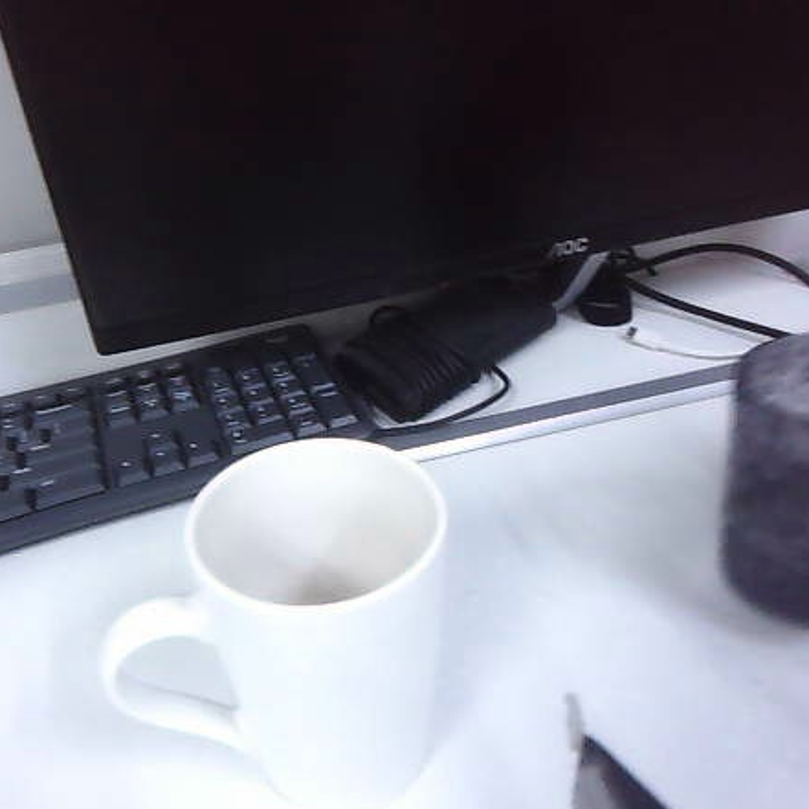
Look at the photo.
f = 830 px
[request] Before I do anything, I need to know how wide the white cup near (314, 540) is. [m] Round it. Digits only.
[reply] 0.10
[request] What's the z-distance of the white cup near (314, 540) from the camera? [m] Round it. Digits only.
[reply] 0.32
